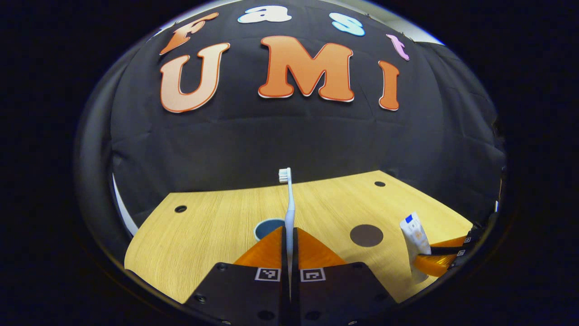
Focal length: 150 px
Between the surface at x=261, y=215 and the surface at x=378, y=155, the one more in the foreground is the surface at x=261, y=215.
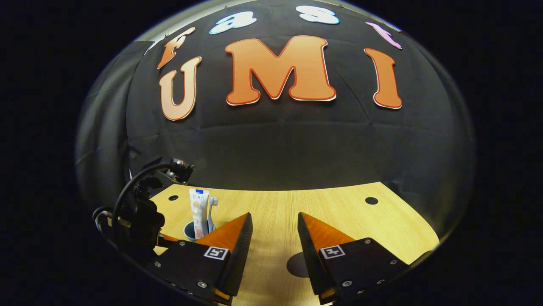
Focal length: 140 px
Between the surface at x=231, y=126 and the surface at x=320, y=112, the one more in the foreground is the surface at x=320, y=112.
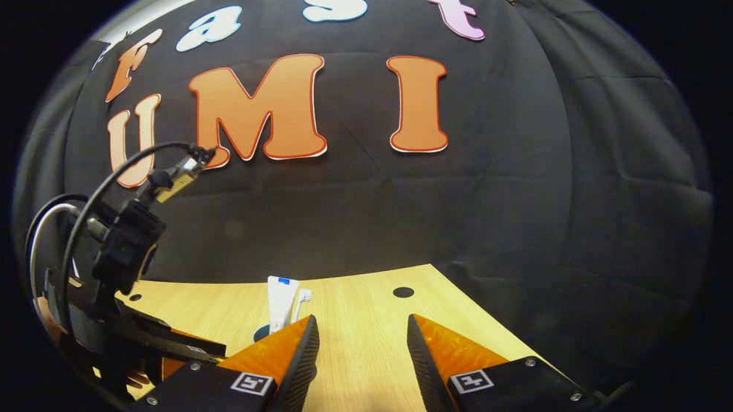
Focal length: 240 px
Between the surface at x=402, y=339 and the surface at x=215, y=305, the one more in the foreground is the surface at x=402, y=339.
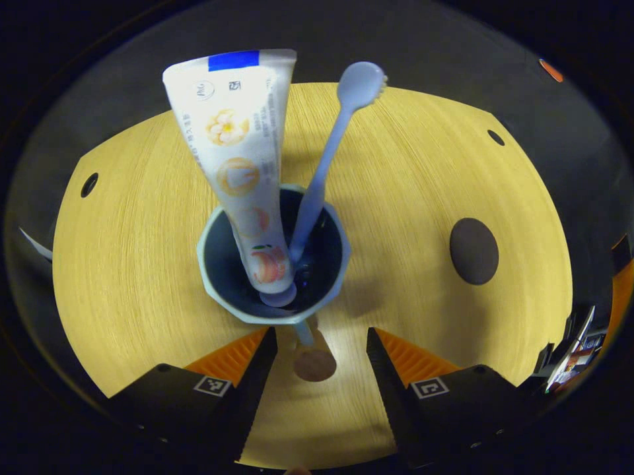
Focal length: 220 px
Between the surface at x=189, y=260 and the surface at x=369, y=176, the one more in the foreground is the surface at x=189, y=260.
